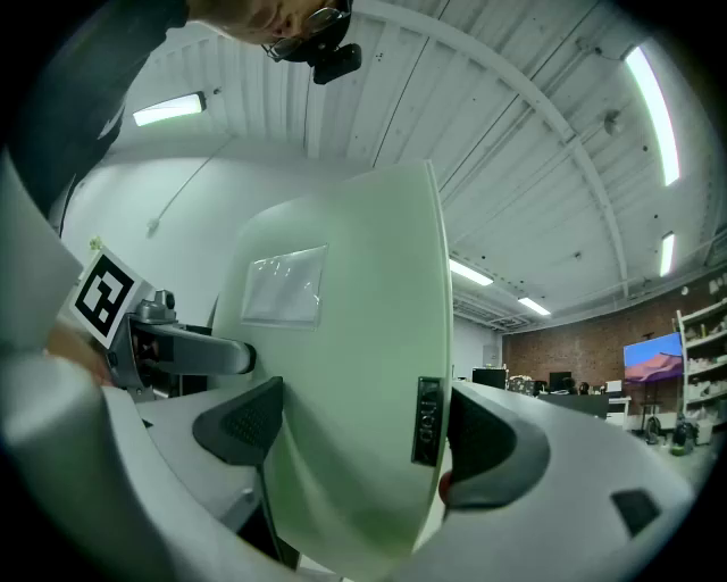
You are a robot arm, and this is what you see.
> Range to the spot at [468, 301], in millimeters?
3788 millimeters.
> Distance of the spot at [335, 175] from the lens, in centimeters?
130.6 centimeters.
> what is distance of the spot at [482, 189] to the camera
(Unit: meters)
1.394 meters.
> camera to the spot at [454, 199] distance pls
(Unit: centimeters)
160.9 centimeters.
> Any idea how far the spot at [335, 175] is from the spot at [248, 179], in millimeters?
724 millimeters.
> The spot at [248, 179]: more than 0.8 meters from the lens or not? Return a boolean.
True
